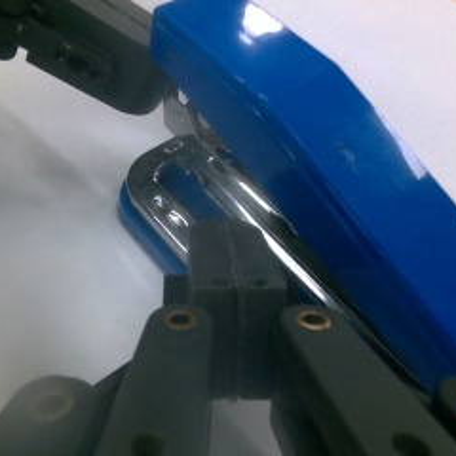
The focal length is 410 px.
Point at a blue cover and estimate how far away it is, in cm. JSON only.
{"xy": [451, 308], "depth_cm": 7.4}
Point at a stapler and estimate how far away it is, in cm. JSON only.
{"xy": [285, 158], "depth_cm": 8.4}
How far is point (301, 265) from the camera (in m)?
0.094
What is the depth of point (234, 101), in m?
0.088
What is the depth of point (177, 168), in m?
0.126
